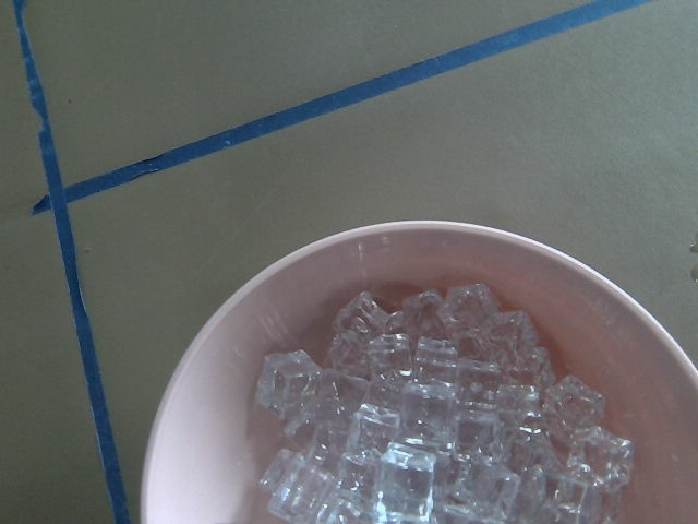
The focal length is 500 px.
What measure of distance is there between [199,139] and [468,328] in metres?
0.19

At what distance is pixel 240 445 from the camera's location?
235mm

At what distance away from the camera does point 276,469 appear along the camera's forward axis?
23.9cm

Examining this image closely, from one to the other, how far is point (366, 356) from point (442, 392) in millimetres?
38

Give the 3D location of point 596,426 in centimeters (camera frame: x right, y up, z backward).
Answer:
(10.6, -7.1, -21.6)

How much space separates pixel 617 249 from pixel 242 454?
0.21 meters

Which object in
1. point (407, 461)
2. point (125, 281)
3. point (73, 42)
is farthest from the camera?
point (73, 42)

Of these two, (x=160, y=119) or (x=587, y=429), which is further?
(x=160, y=119)

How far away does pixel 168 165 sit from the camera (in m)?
0.30

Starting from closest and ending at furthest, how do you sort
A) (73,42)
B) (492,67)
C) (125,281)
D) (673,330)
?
(673,330), (492,67), (125,281), (73,42)

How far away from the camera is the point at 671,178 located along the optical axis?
10.20 inches

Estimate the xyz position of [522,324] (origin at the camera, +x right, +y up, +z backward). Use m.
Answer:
(0.077, -0.029, -0.224)

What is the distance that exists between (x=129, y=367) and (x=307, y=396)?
0.412 feet

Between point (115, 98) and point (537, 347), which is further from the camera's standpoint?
point (115, 98)

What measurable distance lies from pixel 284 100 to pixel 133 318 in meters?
0.16

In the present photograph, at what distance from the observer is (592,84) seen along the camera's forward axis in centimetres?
26.9

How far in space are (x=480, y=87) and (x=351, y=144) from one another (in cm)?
7.7

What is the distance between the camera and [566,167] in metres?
0.27

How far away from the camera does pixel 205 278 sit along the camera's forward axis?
0.965 feet

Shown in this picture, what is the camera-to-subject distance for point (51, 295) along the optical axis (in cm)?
30.8

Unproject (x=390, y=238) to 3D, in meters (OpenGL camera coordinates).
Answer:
(0.015, 0.008, -0.183)

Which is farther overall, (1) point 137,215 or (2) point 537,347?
(1) point 137,215

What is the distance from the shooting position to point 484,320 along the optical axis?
22.8cm
